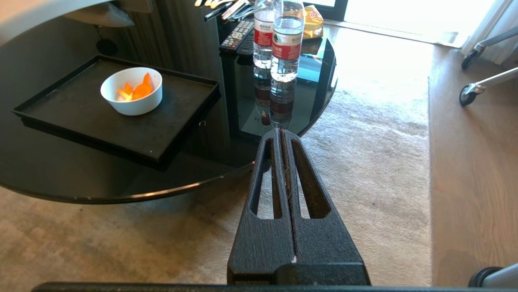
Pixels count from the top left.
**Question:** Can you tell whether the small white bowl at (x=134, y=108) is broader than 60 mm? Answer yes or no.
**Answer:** yes

